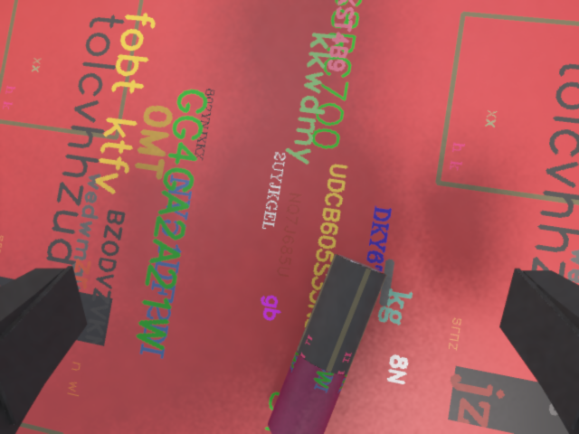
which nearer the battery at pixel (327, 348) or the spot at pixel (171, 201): the battery at pixel (327, 348)
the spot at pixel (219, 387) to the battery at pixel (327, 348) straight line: 6 cm
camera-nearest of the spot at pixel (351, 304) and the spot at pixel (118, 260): the spot at pixel (351, 304)
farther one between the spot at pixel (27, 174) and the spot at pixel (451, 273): the spot at pixel (27, 174)
